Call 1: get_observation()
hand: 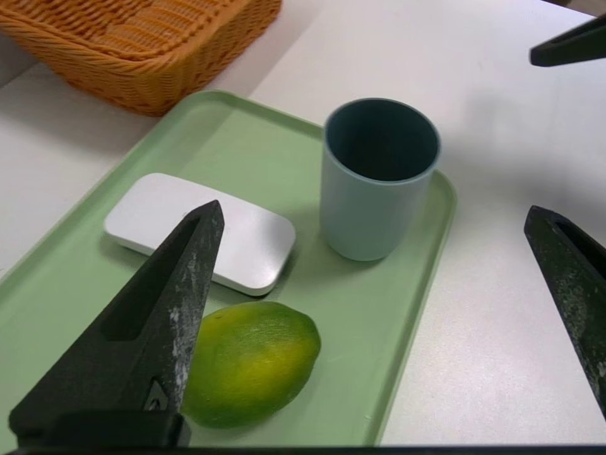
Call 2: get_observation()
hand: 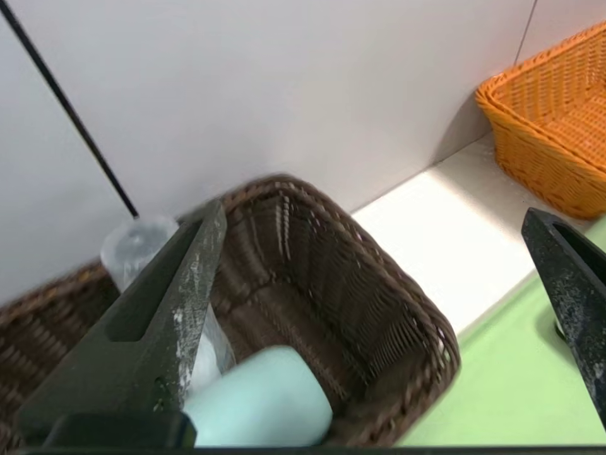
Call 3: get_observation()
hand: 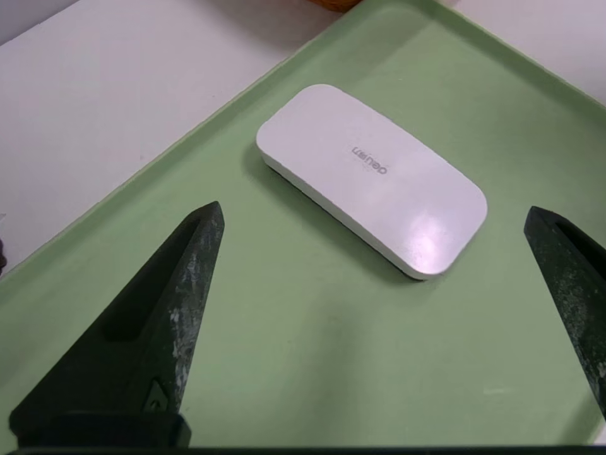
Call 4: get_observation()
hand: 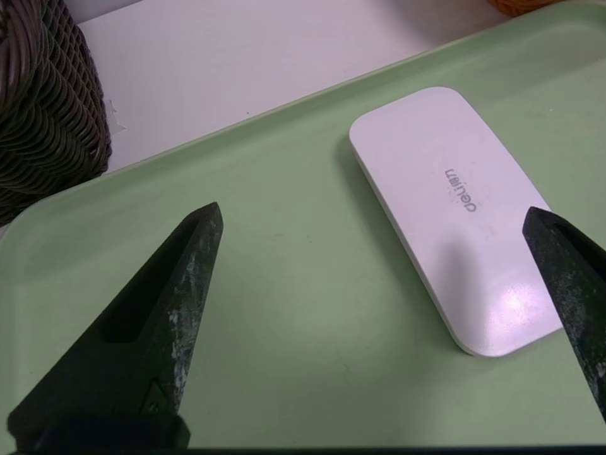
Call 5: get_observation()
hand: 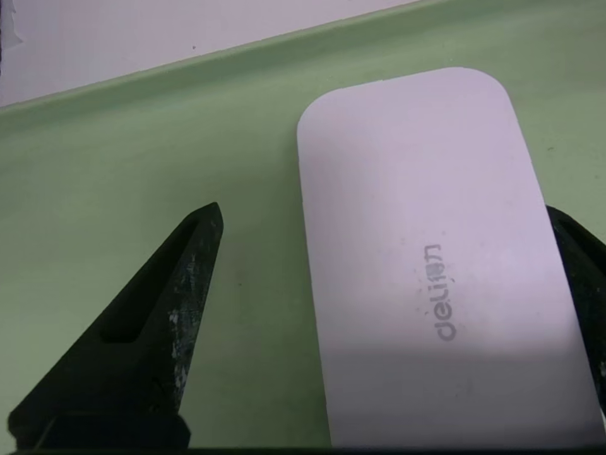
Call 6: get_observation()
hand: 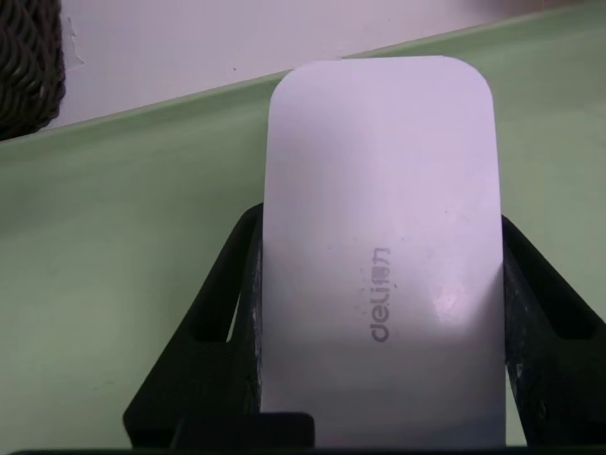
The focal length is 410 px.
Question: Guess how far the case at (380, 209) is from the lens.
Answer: 11.2 cm.

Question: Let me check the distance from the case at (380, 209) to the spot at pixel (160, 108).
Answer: 12.6 cm.

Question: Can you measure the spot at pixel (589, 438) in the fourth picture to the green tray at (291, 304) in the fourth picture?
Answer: 13.6 cm.

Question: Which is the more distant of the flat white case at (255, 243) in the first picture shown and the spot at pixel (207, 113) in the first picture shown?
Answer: The spot at pixel (207, 113) in the first picture shown.

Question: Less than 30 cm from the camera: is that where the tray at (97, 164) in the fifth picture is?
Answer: Yep.

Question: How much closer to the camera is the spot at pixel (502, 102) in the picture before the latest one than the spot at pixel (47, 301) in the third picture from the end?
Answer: 12.4 cm.

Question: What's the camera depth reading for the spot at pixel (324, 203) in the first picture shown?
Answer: 27.3 cm.

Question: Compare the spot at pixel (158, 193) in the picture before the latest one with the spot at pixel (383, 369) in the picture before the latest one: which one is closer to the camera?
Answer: The spot at pixel (383, 369) in the picture before the latest one.

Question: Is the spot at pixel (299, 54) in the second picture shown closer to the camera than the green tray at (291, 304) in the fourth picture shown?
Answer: Nope.

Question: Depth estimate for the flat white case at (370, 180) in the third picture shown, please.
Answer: 20.9 cm.

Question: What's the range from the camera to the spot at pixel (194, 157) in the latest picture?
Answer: 19.1 cm.

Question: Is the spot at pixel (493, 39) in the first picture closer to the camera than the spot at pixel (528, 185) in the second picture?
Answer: Nope.

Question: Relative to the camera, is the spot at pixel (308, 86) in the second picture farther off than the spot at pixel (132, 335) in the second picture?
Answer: Yep.

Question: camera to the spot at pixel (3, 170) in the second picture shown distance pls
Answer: 22.0 cm.

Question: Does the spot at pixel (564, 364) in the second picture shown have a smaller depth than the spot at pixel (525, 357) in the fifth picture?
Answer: Nope.

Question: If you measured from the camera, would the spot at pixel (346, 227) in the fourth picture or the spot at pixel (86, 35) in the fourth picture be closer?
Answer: The spot at pixel (346, 227) in the fourth picture.

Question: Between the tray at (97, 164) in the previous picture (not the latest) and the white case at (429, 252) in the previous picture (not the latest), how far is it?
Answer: 13.1 cm.

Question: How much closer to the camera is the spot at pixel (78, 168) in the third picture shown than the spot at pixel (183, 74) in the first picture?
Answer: 9.4 cm.

